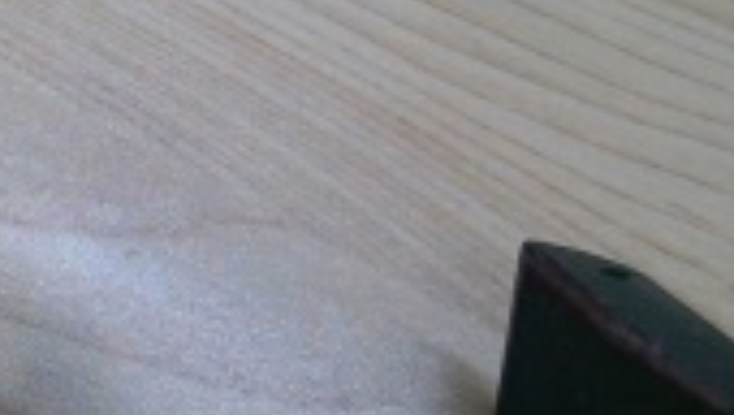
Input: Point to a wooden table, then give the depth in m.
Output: (230, 45), 0.14 m
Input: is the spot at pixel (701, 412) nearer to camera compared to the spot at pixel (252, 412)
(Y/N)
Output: Y
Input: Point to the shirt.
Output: I can't find the shirt in this picture.
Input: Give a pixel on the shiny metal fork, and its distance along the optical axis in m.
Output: I'd need a view that shows the shiny metal fork, and this one doesn't.
